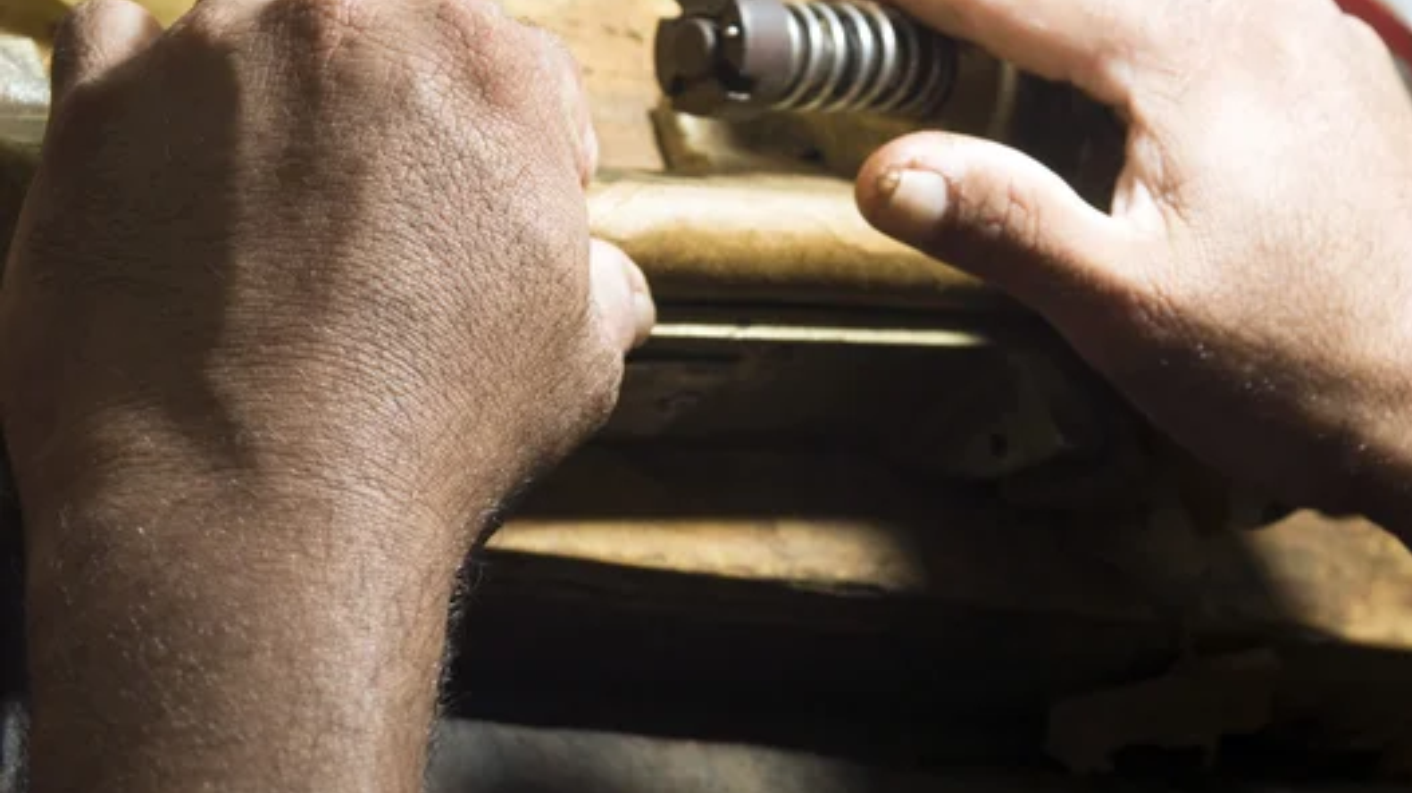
the coiled metal spring at pixel (x=864, y=62) breadth: 2.8 cm
